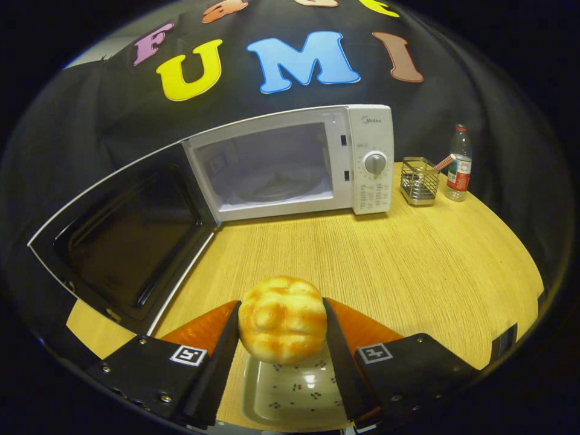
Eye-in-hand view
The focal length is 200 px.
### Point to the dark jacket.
Not in frame

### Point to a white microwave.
x=368, y=160

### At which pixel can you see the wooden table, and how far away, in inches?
x=403, y=271, 9.6 inches

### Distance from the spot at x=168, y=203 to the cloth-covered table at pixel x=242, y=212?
Cloth-covered table not visible

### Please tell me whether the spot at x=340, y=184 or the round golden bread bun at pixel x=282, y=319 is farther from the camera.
The spot at x=340, y=184

